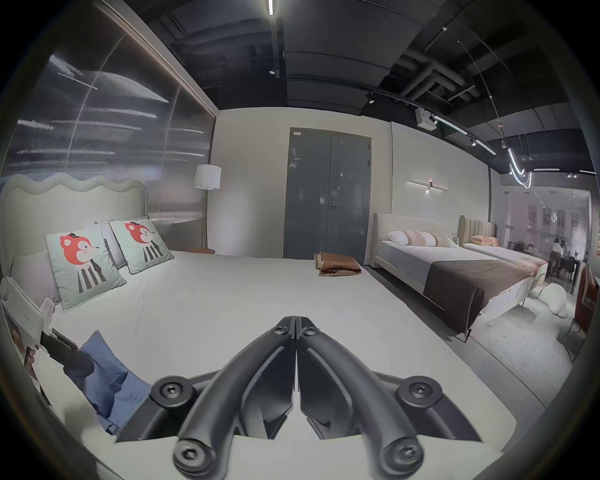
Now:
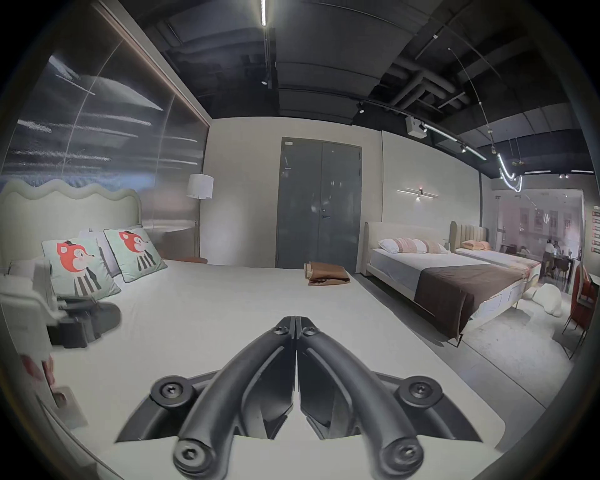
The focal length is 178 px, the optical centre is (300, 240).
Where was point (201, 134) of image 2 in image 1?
[208, 125]
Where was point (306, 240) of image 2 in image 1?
[314, 231]
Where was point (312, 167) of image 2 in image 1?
[320, 157]
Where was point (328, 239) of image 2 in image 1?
[337, 231]
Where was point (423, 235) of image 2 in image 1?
[432, 228]
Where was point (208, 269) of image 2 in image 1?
[216, 260]
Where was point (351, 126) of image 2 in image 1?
[360, 116]
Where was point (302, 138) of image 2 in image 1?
[310, 128]
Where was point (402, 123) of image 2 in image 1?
[412, 115]
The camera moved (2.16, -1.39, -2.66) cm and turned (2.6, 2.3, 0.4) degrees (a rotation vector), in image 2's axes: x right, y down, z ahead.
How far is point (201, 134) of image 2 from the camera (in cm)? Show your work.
Same point in image 1: (208, 125)
Lens distortion: too large to triangulate
Estimated depth: about 238.4 cm
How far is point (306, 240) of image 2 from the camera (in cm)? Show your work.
Same point in image 1: (314, 231)
Lens distortion: small
Corrected for the turn = (314, 231) rotated by (-2.6, -2.3, -0.4) degrees = (307, 239)
Shift in x = 307 - 306 = 1 px, too small to triangulate
Estimated depth: about 298.3 cm
